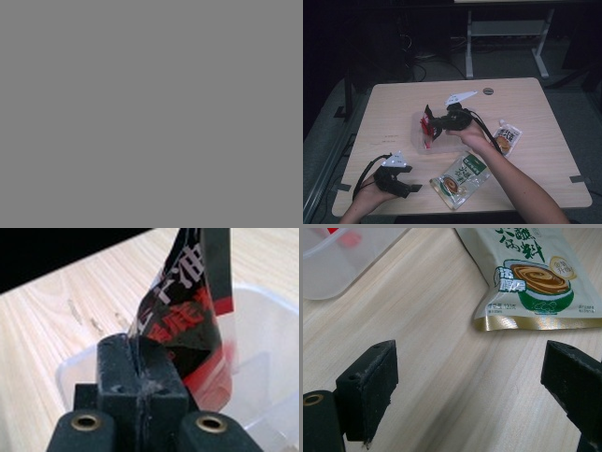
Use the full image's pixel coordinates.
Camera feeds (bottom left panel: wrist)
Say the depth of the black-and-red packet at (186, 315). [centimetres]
Around 11.2 cm.
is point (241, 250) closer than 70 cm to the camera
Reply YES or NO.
YES.
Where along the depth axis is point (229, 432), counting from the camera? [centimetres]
Around 7.1 cm.
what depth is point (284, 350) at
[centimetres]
Around 21.4 cm.
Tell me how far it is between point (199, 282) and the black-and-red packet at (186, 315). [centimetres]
Around 1.3 cm.
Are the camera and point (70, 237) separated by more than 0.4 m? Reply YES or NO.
YES.
